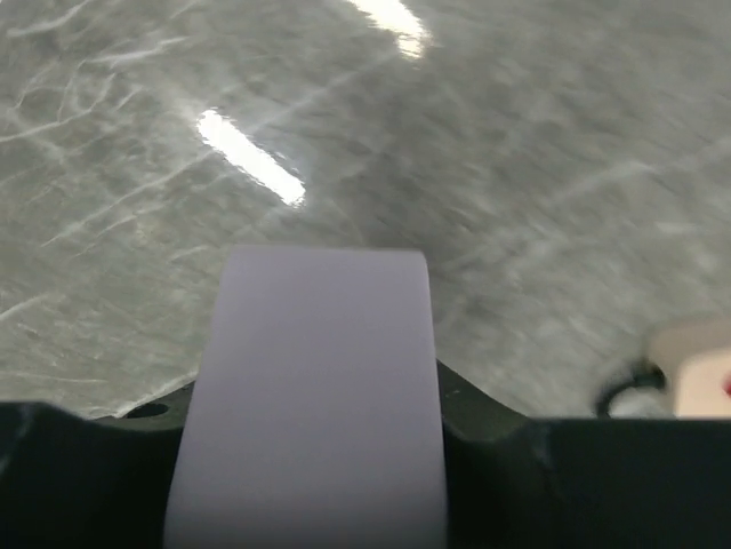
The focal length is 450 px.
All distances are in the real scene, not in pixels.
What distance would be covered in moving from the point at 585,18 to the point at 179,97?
168 mm

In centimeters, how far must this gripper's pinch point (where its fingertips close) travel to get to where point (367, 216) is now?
7.7

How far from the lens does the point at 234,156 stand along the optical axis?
0.198m

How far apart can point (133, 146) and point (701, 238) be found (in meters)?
0.271

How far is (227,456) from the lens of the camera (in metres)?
0.065

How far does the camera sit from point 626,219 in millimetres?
212

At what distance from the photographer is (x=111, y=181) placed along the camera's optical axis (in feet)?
0.665

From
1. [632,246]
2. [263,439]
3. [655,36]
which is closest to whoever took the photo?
[263,439]

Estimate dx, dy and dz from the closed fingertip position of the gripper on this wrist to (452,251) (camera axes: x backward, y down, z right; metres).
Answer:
(-0.069, -0.031, 0.049)

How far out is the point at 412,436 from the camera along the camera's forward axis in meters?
0.075

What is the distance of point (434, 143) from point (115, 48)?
0.450 feet

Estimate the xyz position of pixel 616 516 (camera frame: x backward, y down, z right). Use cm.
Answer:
(-3.0, 1.6, 1.7)

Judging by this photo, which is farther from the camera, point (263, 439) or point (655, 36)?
point (655, 36)

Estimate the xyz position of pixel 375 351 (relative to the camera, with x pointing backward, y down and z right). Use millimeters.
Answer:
(-86, 14, 2)

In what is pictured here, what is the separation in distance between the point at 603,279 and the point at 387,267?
0.170 meters

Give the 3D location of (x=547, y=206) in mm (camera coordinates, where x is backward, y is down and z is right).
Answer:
(-209, -33, 86)

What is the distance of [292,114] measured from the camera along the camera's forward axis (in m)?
0.191

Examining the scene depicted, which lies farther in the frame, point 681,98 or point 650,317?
point 650,317

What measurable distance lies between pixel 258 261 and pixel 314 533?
0.186ft

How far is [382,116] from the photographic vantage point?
19.1 cm

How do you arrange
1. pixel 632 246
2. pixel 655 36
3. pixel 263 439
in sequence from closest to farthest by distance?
pixel 263 439
pixel 655 36
pixel 632 246

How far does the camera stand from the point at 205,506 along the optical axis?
0.061m

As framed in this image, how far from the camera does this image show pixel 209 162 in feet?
0.655

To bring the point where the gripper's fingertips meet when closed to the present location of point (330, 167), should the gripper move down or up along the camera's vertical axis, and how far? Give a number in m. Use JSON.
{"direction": "up", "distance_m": 0.067}

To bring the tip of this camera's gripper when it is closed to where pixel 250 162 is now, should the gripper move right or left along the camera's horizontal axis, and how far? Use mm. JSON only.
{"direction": "left", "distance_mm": 45}

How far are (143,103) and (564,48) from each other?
177mm

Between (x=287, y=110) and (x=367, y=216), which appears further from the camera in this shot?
(x=367, y=216)
